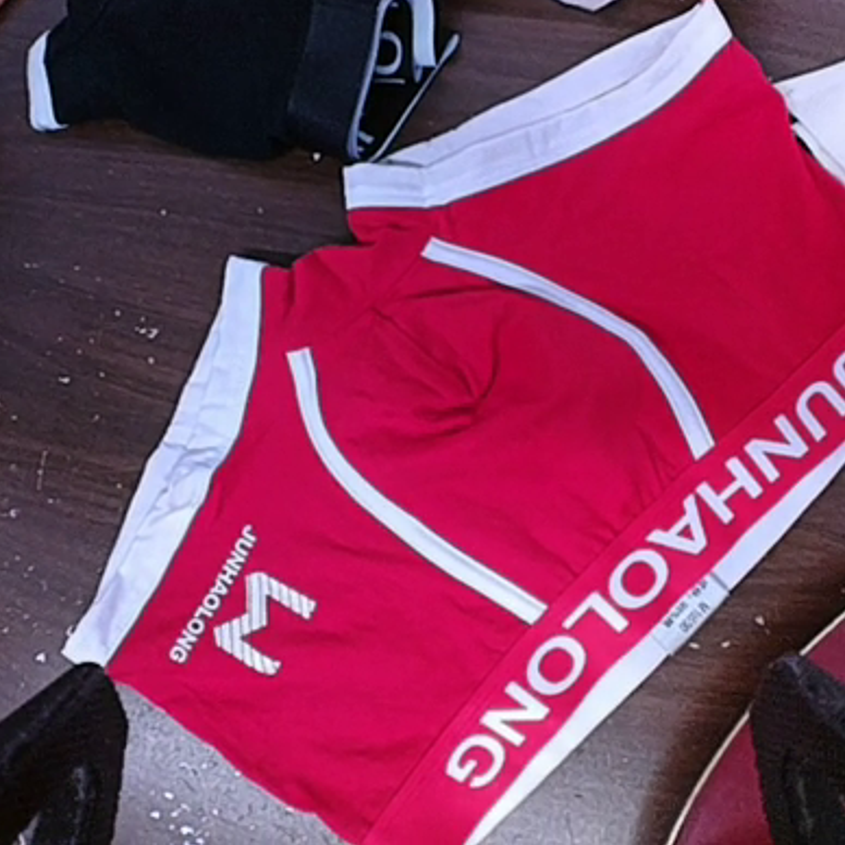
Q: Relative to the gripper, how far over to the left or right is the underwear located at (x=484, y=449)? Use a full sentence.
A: In the left-right direction, the underwear located at (x=484, y=449) is displaced from the claw by 1.9cm to the right.
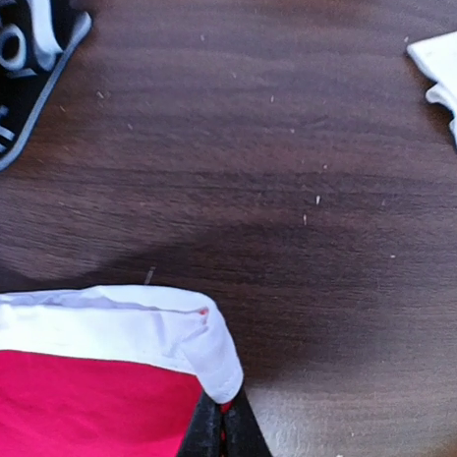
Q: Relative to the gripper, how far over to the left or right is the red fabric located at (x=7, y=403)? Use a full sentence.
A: In the left-right direction, the red fabric located at (x=7, y=403) is displaced from the claw by 9.3cm to the left.
